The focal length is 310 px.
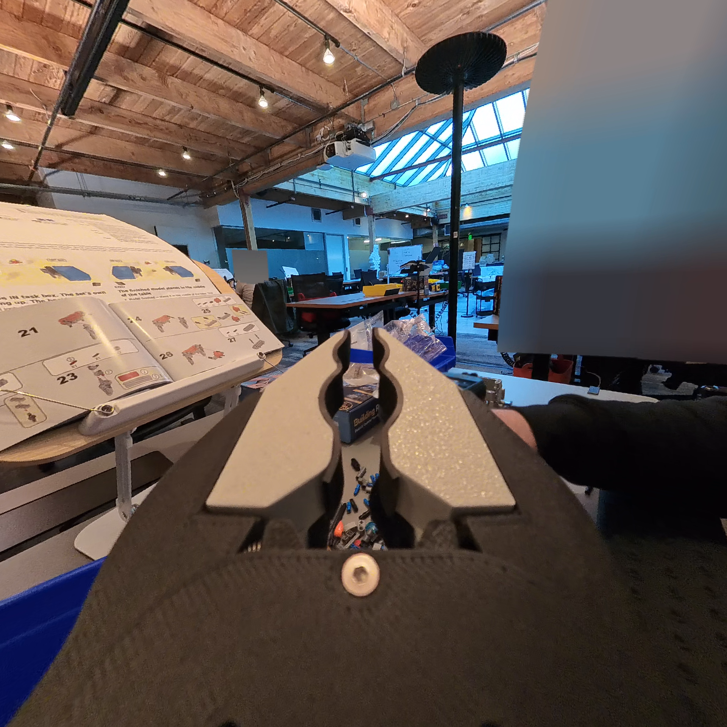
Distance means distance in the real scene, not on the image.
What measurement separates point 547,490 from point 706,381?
2.203 metres

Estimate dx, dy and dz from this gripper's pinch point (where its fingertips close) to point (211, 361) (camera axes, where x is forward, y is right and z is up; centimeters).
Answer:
(22.7, -18.9, -1.3)

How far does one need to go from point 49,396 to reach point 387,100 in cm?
554.9

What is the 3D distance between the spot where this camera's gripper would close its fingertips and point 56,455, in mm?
275

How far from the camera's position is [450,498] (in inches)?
2.54

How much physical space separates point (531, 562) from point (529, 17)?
5114mm

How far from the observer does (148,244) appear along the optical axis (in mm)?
466

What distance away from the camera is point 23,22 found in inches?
111.96

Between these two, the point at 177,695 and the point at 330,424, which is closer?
the point at 177,695

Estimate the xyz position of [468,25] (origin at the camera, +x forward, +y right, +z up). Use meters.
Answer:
(3.250, 1.116, 3.597)

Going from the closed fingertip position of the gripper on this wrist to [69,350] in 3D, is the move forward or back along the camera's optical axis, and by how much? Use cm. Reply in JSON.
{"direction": "forward", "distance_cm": 12.8}

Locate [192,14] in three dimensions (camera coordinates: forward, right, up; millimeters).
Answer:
(2795, -1570, 3193)

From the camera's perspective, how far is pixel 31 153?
4983 millimetres

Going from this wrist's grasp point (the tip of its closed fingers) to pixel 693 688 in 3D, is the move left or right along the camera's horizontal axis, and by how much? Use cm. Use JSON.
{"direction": "right", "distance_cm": 20.5}

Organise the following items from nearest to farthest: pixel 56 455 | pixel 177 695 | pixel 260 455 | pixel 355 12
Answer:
pixel 177 695, pixel 260 455, pixel 56 455, pixel 355 12

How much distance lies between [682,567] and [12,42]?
17.595ft

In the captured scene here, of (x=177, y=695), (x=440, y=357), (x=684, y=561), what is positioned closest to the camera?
(x=177, y=695)

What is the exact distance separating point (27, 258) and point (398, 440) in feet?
1.525

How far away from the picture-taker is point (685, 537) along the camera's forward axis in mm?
292

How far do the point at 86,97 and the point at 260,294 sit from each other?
11.320 feet

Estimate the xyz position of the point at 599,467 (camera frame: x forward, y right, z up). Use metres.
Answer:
(0.306, 0.236, -0.104)

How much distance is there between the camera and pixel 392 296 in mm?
3040

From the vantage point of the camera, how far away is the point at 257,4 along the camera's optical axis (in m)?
2.850

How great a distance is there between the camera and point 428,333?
2.698 ft

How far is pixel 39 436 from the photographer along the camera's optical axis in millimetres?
243

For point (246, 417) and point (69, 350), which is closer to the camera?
point (246, 417)

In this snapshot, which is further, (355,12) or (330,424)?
(355,12)
